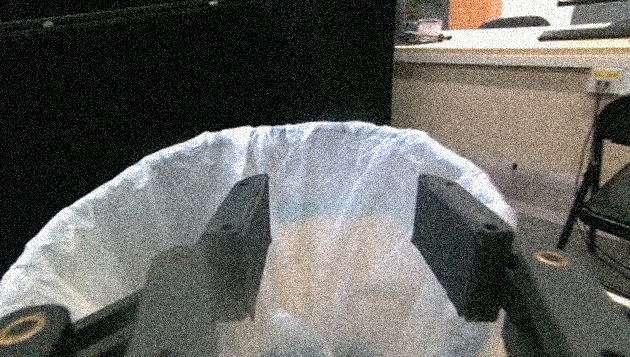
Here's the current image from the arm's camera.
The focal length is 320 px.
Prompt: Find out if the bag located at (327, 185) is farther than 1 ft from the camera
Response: No.

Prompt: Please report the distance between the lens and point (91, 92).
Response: About 3.7 ft.

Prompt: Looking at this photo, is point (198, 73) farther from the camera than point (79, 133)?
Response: Yes.

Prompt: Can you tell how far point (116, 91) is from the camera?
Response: About 3.8 ft.

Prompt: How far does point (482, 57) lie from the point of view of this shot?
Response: About 4.7 ft.

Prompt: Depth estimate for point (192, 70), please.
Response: About 4.5 ft.

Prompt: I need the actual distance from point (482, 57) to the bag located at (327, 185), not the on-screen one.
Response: About 4.9 ft.

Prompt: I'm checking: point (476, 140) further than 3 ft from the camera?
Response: Yes.

